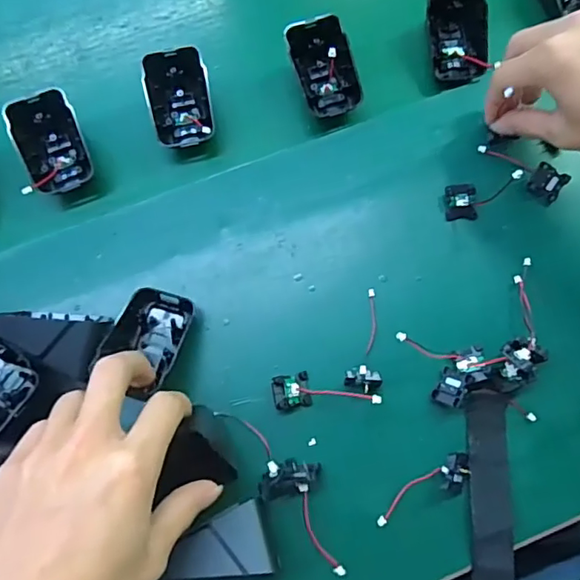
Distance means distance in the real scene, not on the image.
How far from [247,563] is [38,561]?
0.366ft

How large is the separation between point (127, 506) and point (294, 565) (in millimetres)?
133

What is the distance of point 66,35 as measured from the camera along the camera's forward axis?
1.435ft

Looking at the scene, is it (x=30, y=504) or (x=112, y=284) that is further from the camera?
(x=112, y=284)

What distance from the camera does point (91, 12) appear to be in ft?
1.460

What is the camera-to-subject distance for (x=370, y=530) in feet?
1.093

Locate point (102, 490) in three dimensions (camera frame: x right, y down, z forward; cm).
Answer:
(-8.0, 8.5, 24.1)

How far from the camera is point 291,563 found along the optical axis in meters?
0.329

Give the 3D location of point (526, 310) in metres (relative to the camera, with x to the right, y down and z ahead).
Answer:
(0.155, 0.013, 0.350)

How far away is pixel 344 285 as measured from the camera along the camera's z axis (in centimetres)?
36.8

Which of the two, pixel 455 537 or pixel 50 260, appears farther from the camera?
pixel 50 260

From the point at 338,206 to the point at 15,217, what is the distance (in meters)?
0.238

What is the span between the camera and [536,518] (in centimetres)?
33.1

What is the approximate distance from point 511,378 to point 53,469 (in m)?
0.260

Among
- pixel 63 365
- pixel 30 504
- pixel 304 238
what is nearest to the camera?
pixel 30 504

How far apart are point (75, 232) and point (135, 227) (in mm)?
43

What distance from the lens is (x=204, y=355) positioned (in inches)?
14.36

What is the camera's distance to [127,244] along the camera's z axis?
1.267 feet

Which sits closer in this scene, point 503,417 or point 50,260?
point 503,417

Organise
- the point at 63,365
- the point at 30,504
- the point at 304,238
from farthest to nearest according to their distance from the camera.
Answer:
the point at 304,238 → the point at 63,365 → the point at 30,504

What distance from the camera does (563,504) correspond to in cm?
33.3

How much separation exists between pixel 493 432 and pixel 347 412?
93 mm

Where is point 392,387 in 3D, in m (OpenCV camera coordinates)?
(0.067, 0.063, 0.353)
